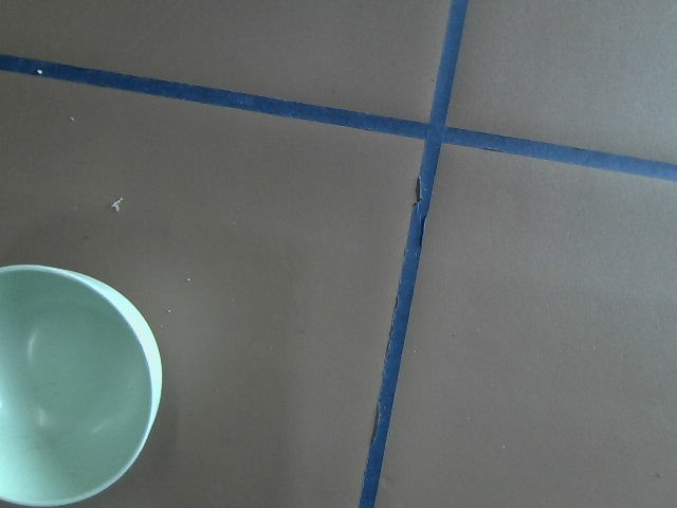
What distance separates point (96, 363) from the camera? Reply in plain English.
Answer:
The estimated depth of point (96, 363) from the camera is 12.2 in.
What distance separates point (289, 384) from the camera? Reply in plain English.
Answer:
The estimated depth of point (289, 384) from the camera is 12.6 in.
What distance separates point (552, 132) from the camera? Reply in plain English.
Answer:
The estimated depth of point (552, 132) from the camera is 11.9 in.
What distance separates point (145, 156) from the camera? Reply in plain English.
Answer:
The estimated depth of point (145, 156) from the camera is 12.2 in.
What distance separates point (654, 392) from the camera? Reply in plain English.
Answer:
The estimated depth of point (654, 392) from the camera is 12.4 in.
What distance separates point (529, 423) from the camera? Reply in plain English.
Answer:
The estimated depth of point (529, 423) from the camera is 12.5 in.
